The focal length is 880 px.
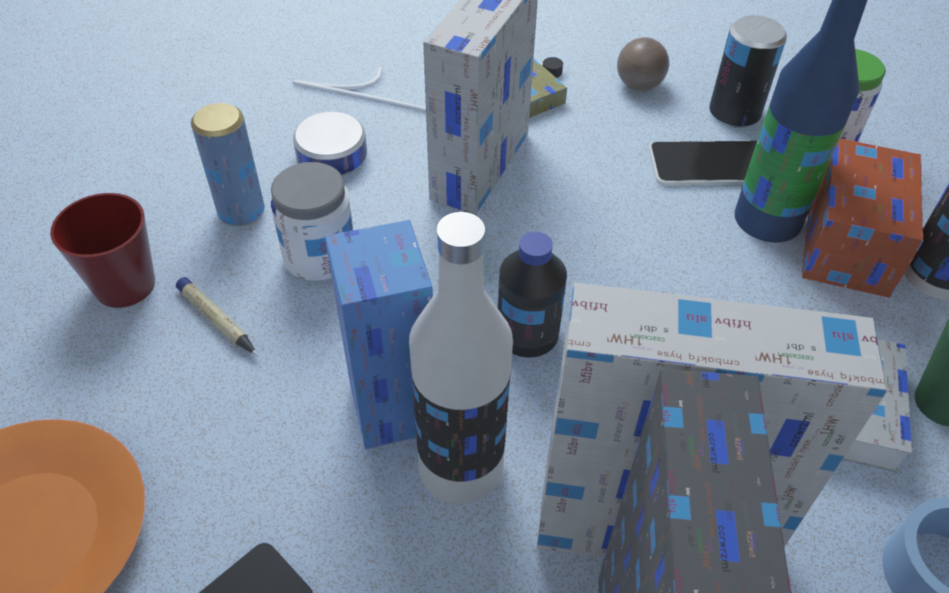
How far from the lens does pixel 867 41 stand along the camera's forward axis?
122.4 centimetres

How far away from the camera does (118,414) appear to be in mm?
818

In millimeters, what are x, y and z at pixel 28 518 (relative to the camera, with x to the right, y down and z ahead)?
(-379, 189, 746)

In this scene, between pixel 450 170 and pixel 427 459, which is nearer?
pixel 427 459

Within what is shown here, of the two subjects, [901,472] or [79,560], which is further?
[901,472]

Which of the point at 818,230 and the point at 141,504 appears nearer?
the point at 141,504

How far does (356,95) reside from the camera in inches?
44.26

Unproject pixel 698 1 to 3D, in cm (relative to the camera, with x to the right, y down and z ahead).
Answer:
(32.8, -43.1, 128.5)

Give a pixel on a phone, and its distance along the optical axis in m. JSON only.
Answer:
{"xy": [700, 162], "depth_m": 1.043}

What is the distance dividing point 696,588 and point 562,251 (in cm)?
57.7

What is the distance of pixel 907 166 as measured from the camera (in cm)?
92.3

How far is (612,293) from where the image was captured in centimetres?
55.4

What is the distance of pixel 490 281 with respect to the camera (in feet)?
3.050

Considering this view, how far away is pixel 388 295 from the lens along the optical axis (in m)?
0.646

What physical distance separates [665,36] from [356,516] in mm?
814

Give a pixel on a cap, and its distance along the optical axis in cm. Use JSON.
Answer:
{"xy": [554, 66], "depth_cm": 115.3}

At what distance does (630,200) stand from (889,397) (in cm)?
35.4

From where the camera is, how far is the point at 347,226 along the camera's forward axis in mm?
894

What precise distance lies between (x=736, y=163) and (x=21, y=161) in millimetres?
850
